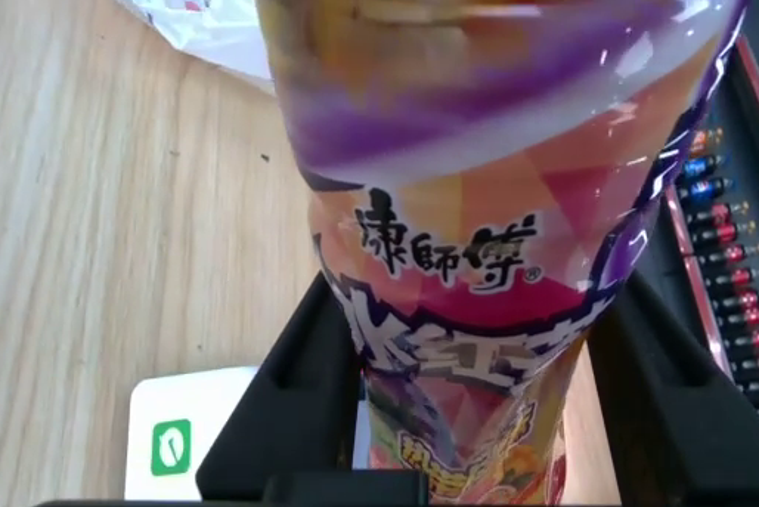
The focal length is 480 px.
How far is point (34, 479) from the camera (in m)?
0.143
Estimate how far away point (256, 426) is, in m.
0.073
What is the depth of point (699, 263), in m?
2.167
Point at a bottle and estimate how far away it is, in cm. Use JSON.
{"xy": [724, 210], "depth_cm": 220.5}
